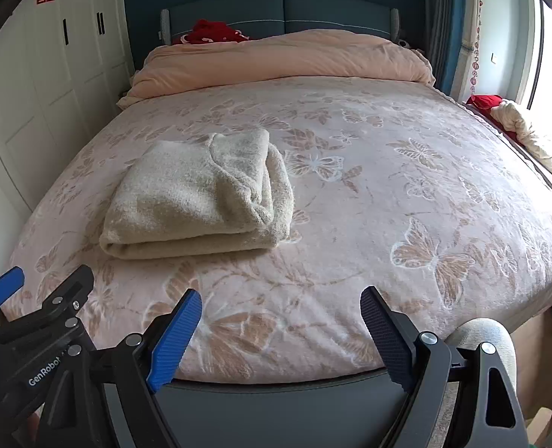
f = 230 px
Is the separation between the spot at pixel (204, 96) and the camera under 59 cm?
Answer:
no
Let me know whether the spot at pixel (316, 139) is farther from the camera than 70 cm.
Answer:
no
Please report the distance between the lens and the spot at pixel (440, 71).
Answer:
It's about 123.9 cm away.
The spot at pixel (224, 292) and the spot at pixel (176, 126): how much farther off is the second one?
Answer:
Estimated 33.3 cm.
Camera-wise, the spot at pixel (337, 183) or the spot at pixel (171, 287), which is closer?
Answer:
The closer one is the spot at pixel (171, 287).
